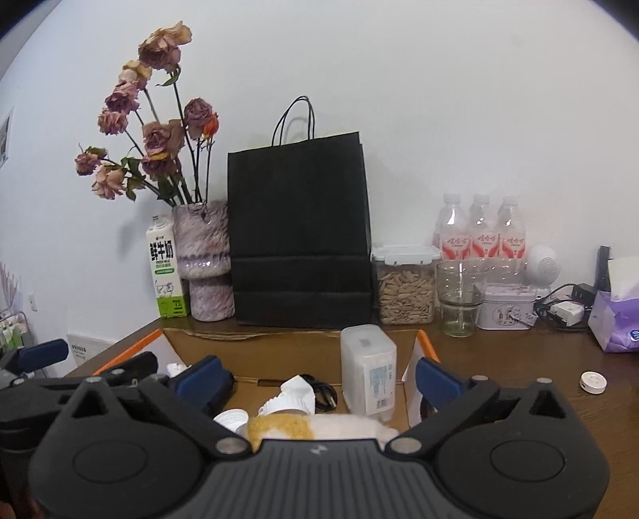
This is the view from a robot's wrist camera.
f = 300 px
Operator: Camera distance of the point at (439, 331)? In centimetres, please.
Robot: The distance from the camera to the point at (439, 331) is 47.1 cm.
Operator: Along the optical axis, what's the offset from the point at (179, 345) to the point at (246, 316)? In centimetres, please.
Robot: Compared with the point at (179, 345), the point at (246, 316) is farther from the lens by 19.7 cm.
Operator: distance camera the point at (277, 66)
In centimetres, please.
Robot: From the viewpoint of this photo, the point at (277, 66) is 52.4 cm away.
